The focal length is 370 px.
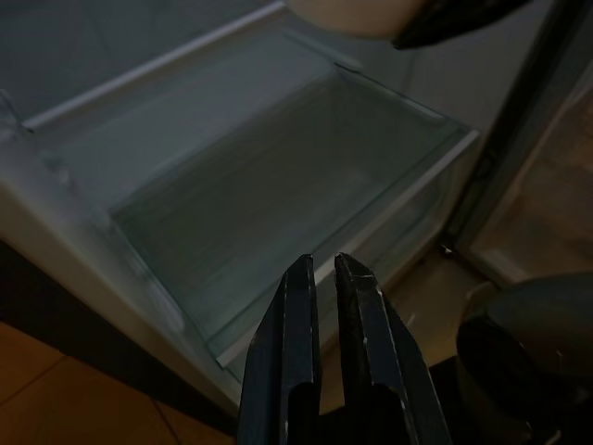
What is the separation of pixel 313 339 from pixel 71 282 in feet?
0.430

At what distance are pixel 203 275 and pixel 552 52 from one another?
46.0cm

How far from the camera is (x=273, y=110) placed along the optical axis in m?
0.578

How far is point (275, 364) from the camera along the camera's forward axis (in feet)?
0.236

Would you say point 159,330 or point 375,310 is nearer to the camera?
point 375,310

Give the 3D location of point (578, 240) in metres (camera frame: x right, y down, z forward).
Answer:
(0.370, 0.022, 0.492)

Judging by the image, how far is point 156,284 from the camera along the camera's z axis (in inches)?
16.39

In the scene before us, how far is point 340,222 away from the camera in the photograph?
0.470 metres

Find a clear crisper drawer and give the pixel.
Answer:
[277, 196]

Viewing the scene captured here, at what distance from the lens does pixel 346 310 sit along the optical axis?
0.088 m

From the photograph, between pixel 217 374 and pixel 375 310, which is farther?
pixel 217 374

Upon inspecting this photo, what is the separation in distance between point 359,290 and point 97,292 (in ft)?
0.463

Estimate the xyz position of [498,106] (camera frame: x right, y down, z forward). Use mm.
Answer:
(253, -149, 470)

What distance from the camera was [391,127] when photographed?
0.558 meters

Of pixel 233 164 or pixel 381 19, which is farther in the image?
pixel 233 164

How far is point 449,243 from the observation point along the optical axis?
27.08 inches

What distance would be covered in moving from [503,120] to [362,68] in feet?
0.707

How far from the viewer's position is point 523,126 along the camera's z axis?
1.519 feet
